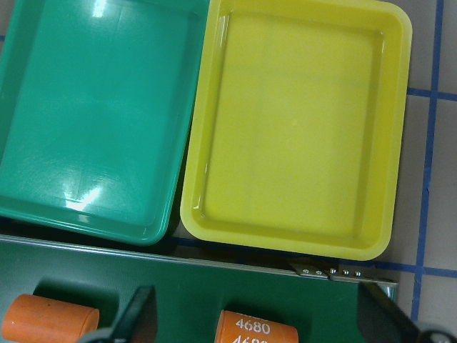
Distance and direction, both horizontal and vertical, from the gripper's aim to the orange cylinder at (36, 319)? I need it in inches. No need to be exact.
left: 8, down: 4
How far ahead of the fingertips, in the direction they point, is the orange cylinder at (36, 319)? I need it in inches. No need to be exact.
7
